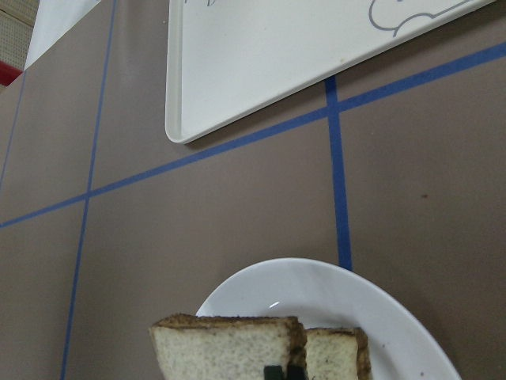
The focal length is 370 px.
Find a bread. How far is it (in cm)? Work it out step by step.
Position in the image: (195, 347)
Edge pixels: (154, 347), (303, 347)
Size in the image = 303 - 154 = 149 px
True size ≈ 6.4 cm
Depth = focal length * true size / size in the image = 370 * 6.4 / 149 = 15.9 cm
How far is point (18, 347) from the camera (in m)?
0.57
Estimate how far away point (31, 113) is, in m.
0.80
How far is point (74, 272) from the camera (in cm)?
51.6
